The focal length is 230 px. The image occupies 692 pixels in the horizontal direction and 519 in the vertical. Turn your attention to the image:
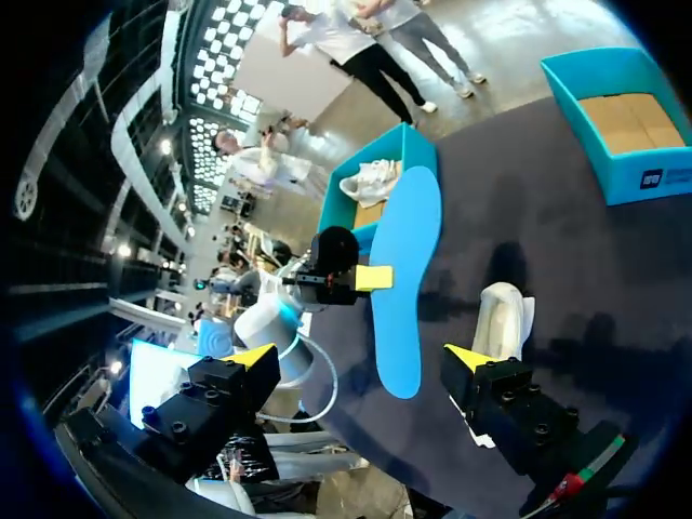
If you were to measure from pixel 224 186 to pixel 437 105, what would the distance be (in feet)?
22.09

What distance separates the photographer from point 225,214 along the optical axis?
626.5 cm

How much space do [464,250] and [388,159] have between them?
0.38m

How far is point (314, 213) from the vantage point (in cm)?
327.5

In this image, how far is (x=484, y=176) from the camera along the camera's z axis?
1.482ft

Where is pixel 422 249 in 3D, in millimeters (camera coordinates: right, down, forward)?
(57, -16, 207)

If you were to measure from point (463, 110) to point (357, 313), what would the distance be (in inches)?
74.21

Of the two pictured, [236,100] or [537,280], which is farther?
[236,100]

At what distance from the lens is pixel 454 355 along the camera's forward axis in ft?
0.31

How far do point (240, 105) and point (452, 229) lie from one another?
281.51 inches

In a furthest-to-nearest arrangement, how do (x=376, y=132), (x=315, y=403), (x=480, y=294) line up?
(x=376, y=132) > (x=315, y=403) > (x=480, y=294)

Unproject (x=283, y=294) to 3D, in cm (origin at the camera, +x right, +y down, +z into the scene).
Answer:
(-14.2, 5.3, 39.9)

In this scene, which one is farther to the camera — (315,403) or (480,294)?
(315,403)

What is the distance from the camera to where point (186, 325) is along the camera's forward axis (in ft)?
15.78

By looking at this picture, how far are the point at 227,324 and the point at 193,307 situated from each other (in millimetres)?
4497

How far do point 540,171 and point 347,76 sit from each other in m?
5.64

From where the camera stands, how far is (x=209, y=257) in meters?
5.96

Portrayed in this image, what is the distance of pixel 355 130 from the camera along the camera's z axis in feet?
9.89

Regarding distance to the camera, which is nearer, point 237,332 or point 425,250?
point 425,250

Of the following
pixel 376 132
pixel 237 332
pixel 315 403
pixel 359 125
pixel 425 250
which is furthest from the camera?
pixel 359 125

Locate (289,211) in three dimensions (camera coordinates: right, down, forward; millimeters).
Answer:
(-1427, -1082, 4270)

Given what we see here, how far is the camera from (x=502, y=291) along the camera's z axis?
0.925ft

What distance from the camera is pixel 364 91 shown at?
10.717 ft
